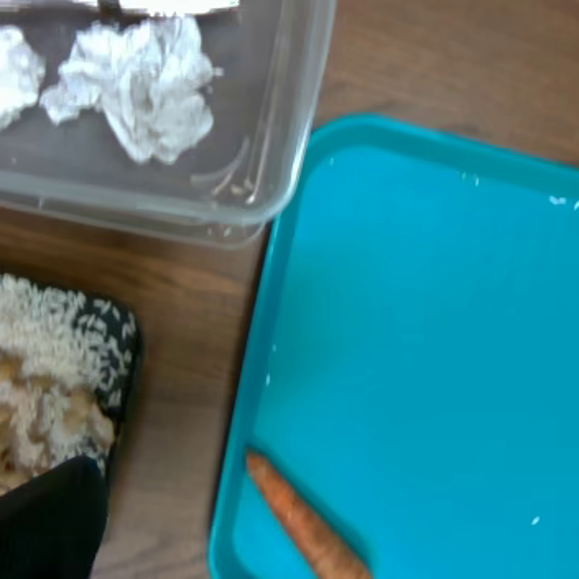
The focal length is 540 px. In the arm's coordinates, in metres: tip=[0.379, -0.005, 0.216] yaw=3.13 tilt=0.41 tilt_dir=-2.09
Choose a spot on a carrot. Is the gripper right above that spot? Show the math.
Carrot: pixel (338, 566)
Where the gripper would land: (269, 318)
Error right in the picture ~ 0.038 m
Error up in the picture ~ -0.144 m
Picture right, in the arm's axes = (cos(yaw), sin(yaw)) = (cos(3.13), sin(3.13)) = (-1.000, 0.012)
Picture up, in the arm's axes = (-sin(yaw), cos(yaw)) = (-0.012, -1.000)
Move = error right * picture right + error up * picture up = 0.038 * (-1.000, 0.012) + (-0.144) * (-0.012, -1.000) = (-0.036, 0.144) m
Goal = tip + move = (0.379, -0.005) + (-0.036, 0.144) = (0.343, 0.139) m
Distance to move = sqrt((-0.036)**2 + 0.144**2) = 0.148 m
Lined up (within 0.02 m)? 0.148 >= 0.02, so no
